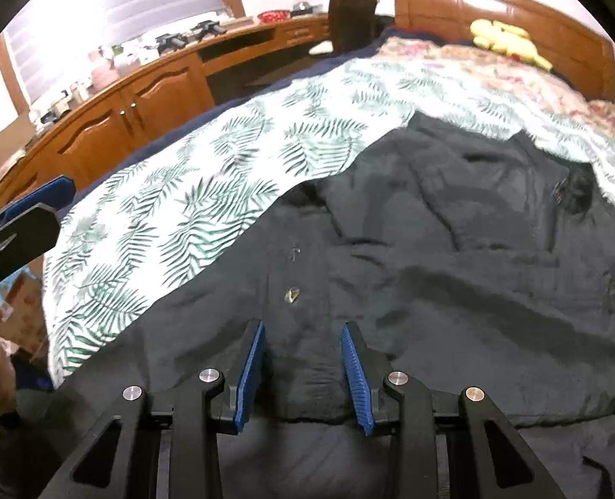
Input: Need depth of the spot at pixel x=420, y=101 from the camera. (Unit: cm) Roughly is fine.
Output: 46 cm, roughly.
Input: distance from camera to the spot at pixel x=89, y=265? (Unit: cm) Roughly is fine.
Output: About 28 cm.
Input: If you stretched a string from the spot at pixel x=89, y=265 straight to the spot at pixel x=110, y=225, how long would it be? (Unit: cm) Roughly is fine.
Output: Approximately 8 cm.
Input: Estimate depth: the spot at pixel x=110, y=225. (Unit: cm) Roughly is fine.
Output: 34 cm.
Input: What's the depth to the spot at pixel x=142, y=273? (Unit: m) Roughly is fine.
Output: 0.26 m.
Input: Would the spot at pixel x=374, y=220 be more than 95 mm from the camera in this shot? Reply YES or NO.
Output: YES
